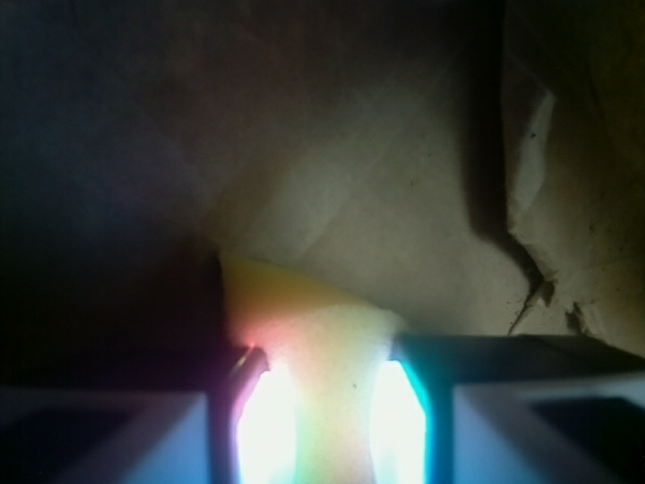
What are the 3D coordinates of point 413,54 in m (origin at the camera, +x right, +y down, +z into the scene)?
(0.018, -0.037, 0.069)

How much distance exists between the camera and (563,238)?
8.6cm

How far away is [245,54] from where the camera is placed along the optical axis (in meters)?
0.059

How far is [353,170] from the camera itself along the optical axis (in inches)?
2.68

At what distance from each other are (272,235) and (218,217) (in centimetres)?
1.0

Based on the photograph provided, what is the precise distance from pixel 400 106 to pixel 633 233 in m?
0.082

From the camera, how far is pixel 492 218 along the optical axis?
0.253 ft

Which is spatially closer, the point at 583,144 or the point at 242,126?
the point at 242,126

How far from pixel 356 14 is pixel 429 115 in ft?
0.078

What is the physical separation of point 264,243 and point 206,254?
1.0cm

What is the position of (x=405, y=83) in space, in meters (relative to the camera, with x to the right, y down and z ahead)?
(0.016, -0.031, 0.069)

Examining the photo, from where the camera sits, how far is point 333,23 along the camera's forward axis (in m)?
0.063

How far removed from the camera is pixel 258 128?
0.062 meters

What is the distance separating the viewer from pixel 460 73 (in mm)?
73

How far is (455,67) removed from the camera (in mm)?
72

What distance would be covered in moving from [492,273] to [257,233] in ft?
0.171

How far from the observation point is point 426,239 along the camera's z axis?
0.073 meters

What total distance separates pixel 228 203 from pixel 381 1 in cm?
4.8

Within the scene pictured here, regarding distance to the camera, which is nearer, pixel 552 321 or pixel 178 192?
pixel 178 192

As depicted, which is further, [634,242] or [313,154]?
[634,242]

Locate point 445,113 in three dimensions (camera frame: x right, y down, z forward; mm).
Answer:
(25, -26, 72)
